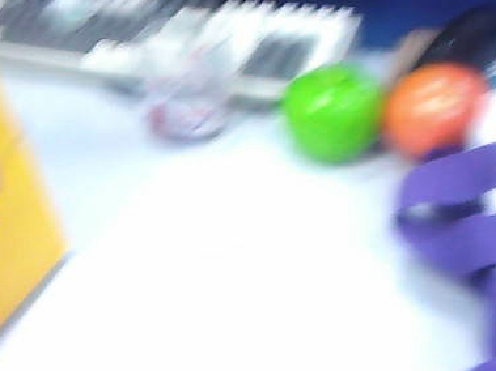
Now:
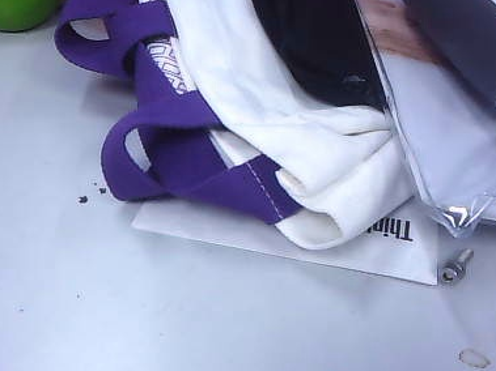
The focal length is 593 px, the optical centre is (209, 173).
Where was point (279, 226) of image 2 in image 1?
out of view
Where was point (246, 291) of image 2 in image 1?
out of view
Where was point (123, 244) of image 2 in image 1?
out of view
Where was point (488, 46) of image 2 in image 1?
out of view
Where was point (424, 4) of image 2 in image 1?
out of view
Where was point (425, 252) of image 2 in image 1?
out of view
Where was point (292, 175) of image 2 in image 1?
out of view
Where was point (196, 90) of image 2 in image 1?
out of view
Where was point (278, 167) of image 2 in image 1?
out of view
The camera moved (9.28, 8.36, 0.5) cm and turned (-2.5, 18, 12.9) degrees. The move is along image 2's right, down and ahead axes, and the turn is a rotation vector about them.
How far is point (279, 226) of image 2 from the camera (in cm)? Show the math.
Match in image 1: out of view, so can't triangulate
Estimated depth ≈ 27.7 cm
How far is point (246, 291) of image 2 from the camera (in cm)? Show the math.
Match in image 1: out of view, so can't triangulate
Estimated depth ≈ 26.7 cm
